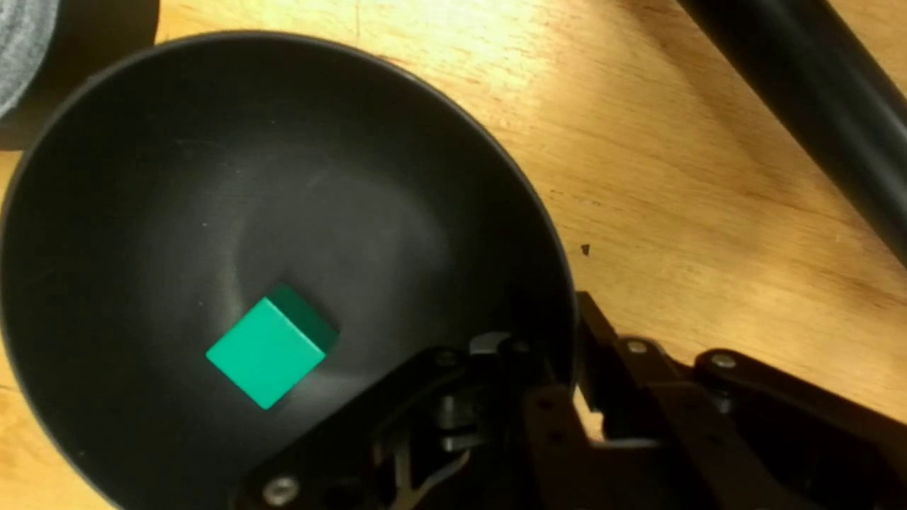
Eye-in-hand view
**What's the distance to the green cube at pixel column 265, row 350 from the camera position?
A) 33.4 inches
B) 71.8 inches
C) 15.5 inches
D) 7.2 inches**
D)

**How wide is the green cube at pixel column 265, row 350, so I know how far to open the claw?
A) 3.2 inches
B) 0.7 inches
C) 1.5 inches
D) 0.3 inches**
C)

